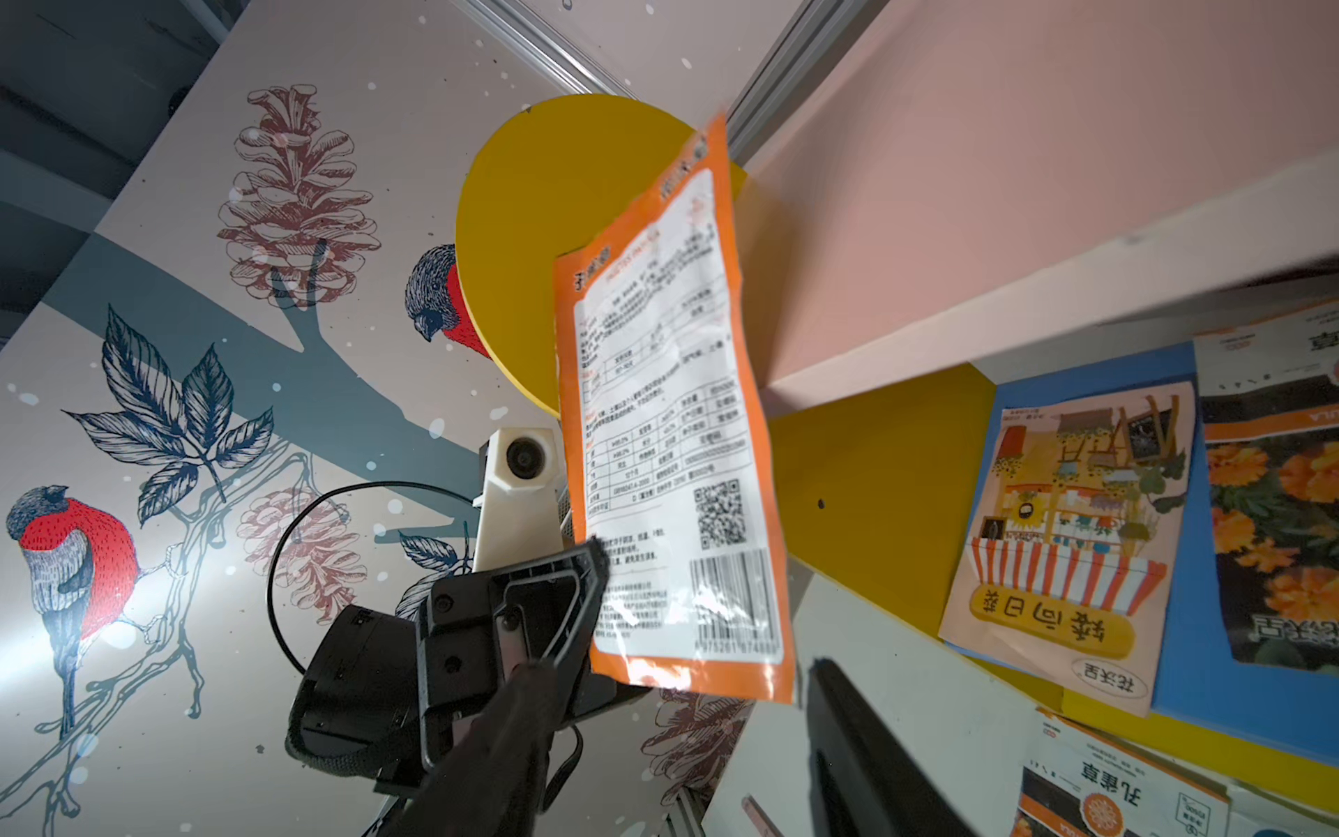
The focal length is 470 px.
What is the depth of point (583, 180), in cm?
27.4
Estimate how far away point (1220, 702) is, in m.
0.206
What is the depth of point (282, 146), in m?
0.547
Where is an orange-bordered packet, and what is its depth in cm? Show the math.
Pixel: (667, 443)
Endpoints: (634, 199), (700, 691)
Size in pixels = √((700 - 634)² + (691 - 199)²) = 496 px
True size ≈ 16.5 cm
Distance = focal length × true size / size in pixels = 470 × 16.5 / 496 = 15.6 cm
